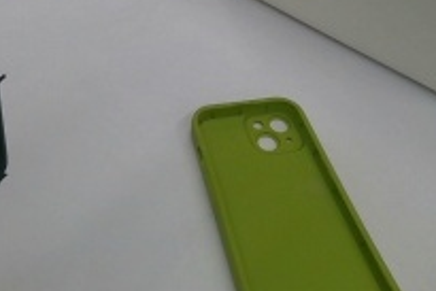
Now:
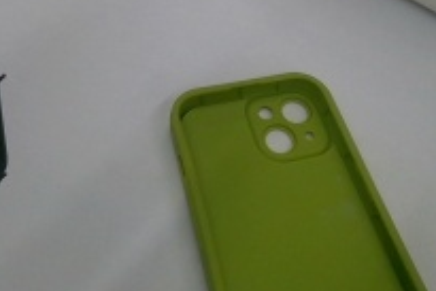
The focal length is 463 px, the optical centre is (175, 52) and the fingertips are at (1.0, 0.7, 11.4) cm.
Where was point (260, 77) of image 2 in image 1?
[254, 99]
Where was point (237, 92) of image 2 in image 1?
[238, 109]
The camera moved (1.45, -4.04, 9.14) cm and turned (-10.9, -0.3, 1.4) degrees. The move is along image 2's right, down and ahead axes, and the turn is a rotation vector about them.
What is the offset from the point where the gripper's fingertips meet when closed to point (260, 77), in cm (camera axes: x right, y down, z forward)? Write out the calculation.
Match in image 1: (254, 99)
Lens distortion: small
Corrected for the turn = (254, 99) rotated by (10.9, 0.3, -1.4) degrees = (256, 9)
Disparity in y = 9 - 77 = -68 px
Pixels from centre = 9 - 52 = -43 px
Depth = (focal length * move down - pixels from centre * move ahead) / disparity = (463 * (-4.04) - (-43) * 9.14) / (-68) = (-1870.52 - (-393.02)) / (-68) = -1477.5 / (-68) = 21.7 cm
Right of the camera = (x - centre x) * depth / focal length = (260 - 175) * 21.7 / 463 = 4.0 cm
Down from the camera = (y - centre y) * depth / focal length = (77 - 52) * 21.7 / 463 = 1.2 cm
From the fingertips = (right, down, depth) - fingertips = (4.0, 1.2, 21.7) - (1.0, 0.7, 11.4) = (3.0, 0.5, 10.3) cm
Would closing now pinch that exact spot? no
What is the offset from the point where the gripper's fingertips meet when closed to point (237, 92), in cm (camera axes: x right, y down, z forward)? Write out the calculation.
Match in image 1: (238, 109)
Lens distortion: small
Corrected for the turn = (238, 109) rotated by (10.9, 0.3, -1.4) degrees = (240, 19)
Disparity in y = 19 - 92 = -73 px
Pixels from centre = 19 - 52 = -33 px
Depth = (focal length * move down - pixels from centre * move ahead) / disparity = (463 * (-4.04) - (-33) * 9.14) / (-73) = (-1870.52 - (-301.62)) / (-73) = -1568.9 / (-73) = 21.5 cm
Right of the camera = (x - centre x) * depth / focal length = (237 - 175) * 21.5 / 463 = 2.9 cm
Down from the camera = (y - centre y) * depth / focal length = (92 - 52) * 21.5 / 463 = 1.9 cm
From the fingertips = (right, down, depth) - fingertips = (2.9, 1.9, 21.5) - (1.0, 0.7, 11.4) = (1.9, 1.2, 10.1) cm
Would closing now pinch that exact spot? no
